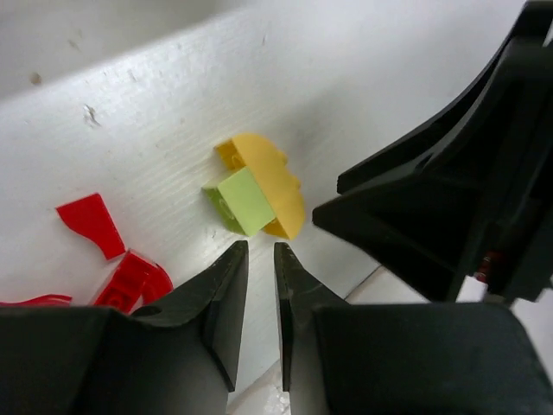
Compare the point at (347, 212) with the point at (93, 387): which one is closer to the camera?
the point at (93, 387)
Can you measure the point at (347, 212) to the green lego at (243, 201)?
5.4 centimetres
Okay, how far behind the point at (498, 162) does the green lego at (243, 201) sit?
7.3 centimetres
